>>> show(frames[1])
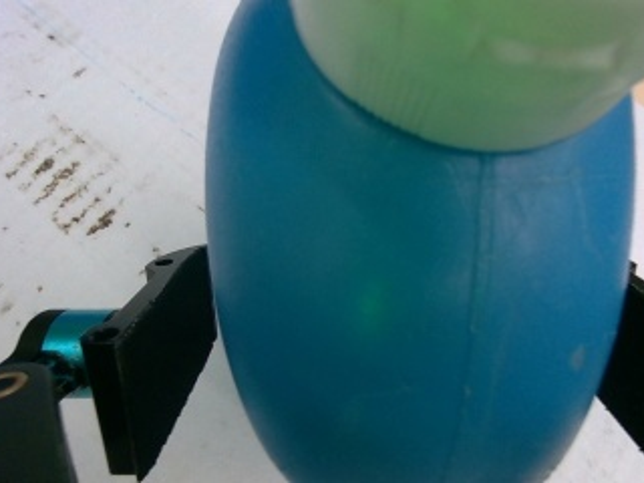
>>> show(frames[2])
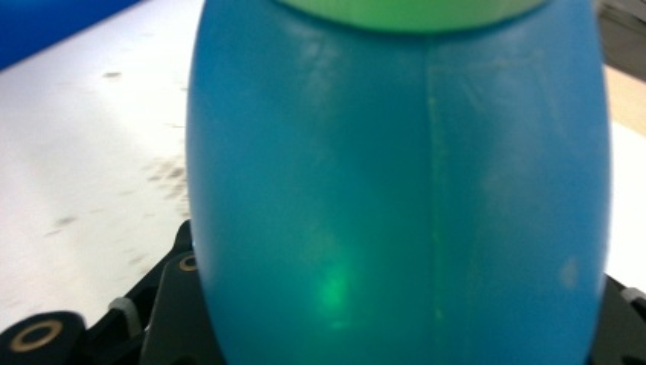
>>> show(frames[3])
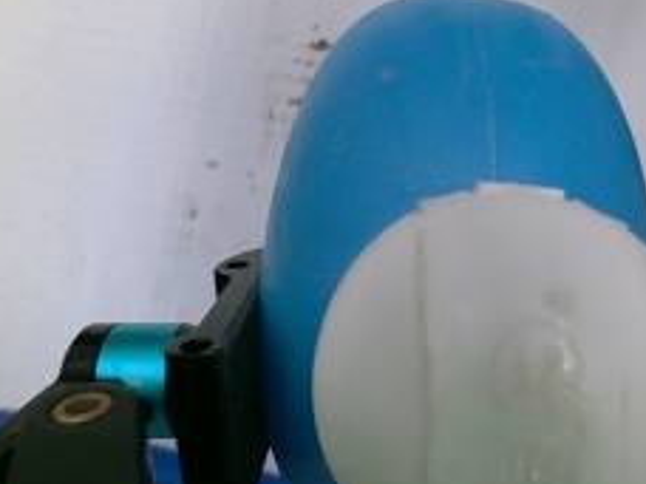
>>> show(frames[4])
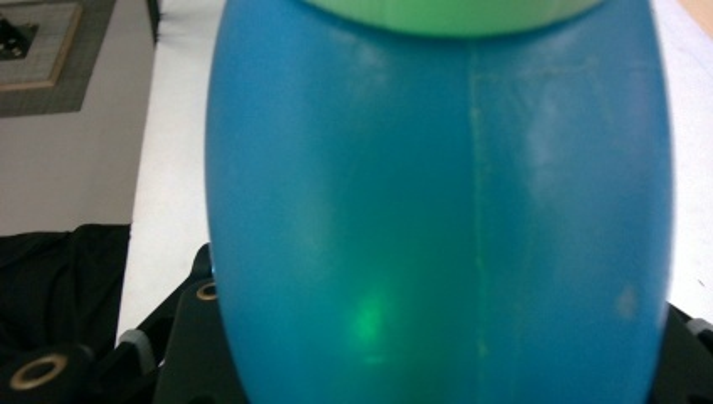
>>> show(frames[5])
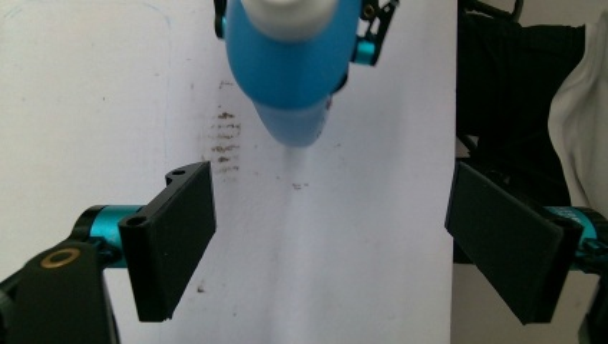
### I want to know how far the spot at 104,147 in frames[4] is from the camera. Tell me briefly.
Somewhere near 100.9 centimetres.

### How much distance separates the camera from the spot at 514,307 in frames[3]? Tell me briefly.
The spot at 514,307 in frames[3] sits about 5.3 centimetres away.

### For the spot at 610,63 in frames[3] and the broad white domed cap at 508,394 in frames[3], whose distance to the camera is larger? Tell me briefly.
Farther: the spot at 610,63 in frames[3]

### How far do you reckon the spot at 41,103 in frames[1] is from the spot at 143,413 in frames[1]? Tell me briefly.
Roughly 22.7 centimetres in a straight line.

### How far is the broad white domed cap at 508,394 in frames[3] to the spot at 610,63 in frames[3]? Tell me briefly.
Looks like 35.2 centimetres.

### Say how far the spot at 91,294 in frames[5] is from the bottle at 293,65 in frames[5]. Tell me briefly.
9.0 centimetres or so.

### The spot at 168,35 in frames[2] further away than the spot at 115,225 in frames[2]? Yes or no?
yes

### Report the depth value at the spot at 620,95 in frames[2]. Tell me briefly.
It's about 29.4 centimetres away.

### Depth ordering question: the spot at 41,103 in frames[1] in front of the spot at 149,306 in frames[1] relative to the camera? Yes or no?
no

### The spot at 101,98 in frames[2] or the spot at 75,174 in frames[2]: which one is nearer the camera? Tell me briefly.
The spot at 75,174 in frames[2] is closest.

